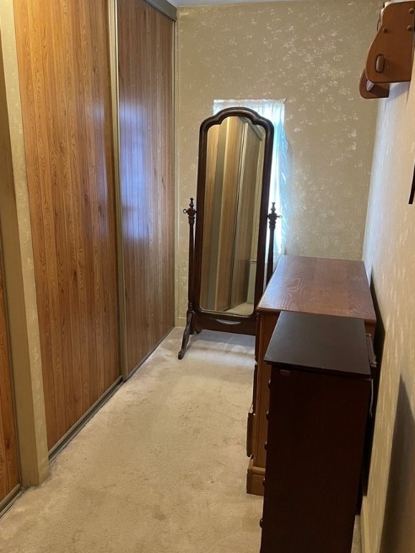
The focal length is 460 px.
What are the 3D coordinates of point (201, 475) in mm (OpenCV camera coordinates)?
(-29, 906, 2083)

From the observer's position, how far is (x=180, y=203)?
352cm

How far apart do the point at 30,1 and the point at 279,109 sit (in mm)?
1824

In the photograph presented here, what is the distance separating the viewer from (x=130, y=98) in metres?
2.61

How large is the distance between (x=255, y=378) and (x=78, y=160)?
1310mm

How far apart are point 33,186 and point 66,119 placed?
0.40m

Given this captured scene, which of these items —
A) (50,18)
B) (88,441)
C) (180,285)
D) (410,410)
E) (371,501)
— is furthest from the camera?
(180,285)

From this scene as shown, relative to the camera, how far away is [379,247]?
2010 mm

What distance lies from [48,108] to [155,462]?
5.47ft

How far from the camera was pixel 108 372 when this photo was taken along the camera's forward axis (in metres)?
2.69

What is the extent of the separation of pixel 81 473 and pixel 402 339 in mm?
1555

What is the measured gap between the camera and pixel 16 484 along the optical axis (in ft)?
6.32

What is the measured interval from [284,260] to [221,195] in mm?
765

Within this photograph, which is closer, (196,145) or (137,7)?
(137,7)

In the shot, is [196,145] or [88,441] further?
[196,145]

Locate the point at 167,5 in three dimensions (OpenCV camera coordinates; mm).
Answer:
(-266, -1798, 3005)

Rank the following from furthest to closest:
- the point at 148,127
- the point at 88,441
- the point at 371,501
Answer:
the point at 148,127 → the point at 88,441 → the point at 371,501

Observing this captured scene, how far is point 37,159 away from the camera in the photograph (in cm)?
188

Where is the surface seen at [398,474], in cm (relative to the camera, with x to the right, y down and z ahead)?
(48, 49, 115)

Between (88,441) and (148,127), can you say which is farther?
(148,127)

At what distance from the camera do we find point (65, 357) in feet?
7.24

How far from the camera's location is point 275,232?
334 cm

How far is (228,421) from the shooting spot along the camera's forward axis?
2.51 meters
